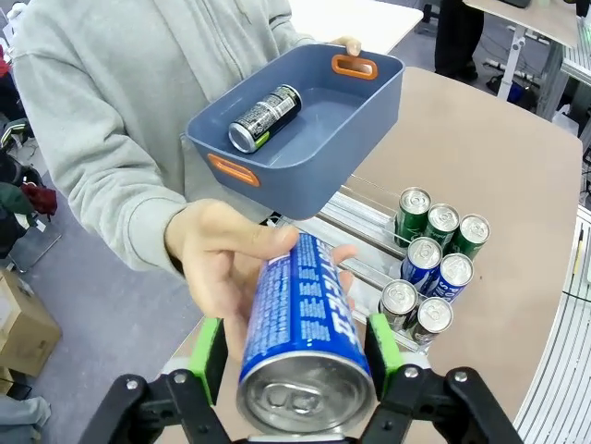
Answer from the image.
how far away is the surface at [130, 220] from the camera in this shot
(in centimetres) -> approx. 31.7 centimetres
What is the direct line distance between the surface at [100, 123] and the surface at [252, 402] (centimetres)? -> approx. 41.5 centimetres
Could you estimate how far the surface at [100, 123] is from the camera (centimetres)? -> approx. 37.8 centimetres
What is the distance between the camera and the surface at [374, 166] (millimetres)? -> approx. 729 millimetres
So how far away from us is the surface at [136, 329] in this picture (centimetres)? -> approx. 154.0 centimetres
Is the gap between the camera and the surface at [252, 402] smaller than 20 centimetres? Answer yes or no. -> yes
